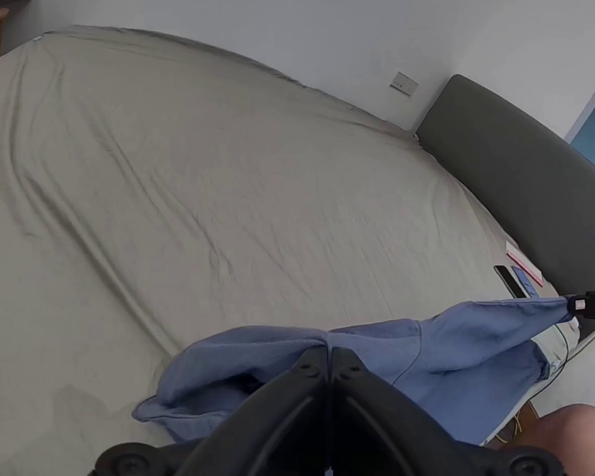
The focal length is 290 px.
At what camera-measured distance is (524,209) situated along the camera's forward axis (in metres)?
0.988

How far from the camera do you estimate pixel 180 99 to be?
2.045 ft

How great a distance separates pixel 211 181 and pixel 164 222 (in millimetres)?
129

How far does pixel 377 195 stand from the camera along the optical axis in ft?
2.291

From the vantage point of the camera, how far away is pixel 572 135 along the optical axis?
2.779 ft

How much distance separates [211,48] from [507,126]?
143.4 cm

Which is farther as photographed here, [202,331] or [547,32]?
[547,32]

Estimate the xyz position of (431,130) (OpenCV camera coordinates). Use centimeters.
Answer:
(78.8, -64.2, 151.6)

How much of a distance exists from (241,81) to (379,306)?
2.929ft

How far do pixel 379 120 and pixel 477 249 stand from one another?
38.92 inches

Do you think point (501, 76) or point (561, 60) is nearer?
point (561, 60)

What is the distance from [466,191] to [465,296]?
906 millimetres

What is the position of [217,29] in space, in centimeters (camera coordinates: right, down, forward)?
(-38.2, -91.0, 103.3)

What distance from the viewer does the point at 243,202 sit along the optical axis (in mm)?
450

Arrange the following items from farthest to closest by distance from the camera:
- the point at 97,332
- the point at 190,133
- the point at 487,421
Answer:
the point at 190,133
the point at 487,421
the point at 97,332

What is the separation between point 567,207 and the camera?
801mm

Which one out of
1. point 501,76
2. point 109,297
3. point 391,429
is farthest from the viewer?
point 501,76

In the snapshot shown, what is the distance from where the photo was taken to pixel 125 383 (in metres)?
0.203

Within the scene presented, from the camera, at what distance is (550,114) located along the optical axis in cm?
91.2

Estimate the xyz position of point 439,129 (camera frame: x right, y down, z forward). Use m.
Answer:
(0.817, -0.634, 1.458)

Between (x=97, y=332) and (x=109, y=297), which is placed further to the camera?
(x=109, y=297)

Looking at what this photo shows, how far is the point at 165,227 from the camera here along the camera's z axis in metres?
0.346

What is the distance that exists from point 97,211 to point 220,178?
211 mm
